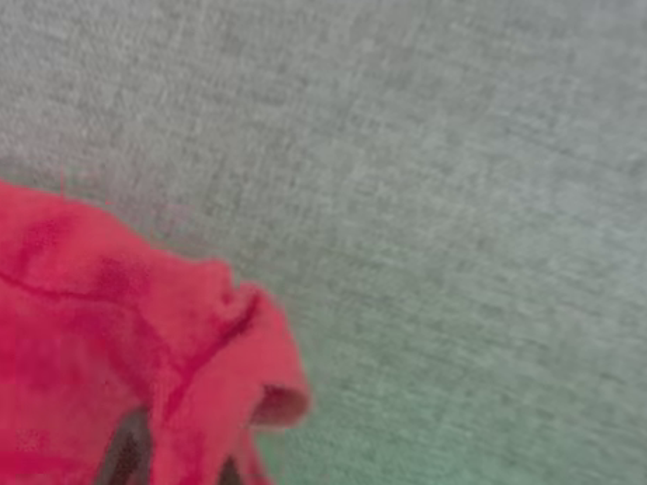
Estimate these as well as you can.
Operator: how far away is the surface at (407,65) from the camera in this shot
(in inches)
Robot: 4.9
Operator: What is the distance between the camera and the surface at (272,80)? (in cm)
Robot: 12.0
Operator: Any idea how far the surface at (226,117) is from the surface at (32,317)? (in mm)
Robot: 46
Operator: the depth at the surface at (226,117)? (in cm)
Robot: 11.7
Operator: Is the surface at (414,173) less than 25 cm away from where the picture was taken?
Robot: yep
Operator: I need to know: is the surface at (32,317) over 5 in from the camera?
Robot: nope
